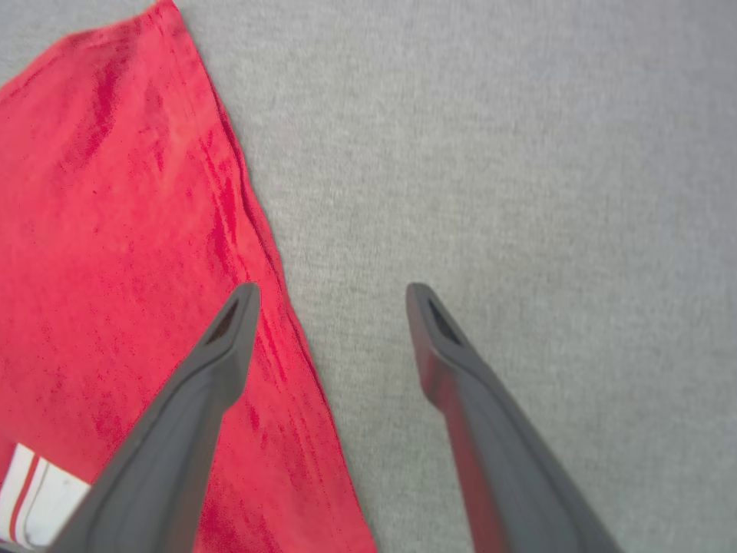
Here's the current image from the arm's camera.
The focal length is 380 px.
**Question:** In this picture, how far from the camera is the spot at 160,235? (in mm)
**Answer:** About 179 millimeters.

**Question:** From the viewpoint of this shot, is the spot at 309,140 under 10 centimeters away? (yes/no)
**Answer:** No.

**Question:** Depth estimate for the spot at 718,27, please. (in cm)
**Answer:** About 22.8 centimeters.

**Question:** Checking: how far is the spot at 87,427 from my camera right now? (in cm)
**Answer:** About 15.8 centimeters.

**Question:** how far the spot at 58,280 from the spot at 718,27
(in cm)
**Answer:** About 39.8 centimeters.

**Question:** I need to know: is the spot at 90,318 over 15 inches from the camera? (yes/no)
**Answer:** No.

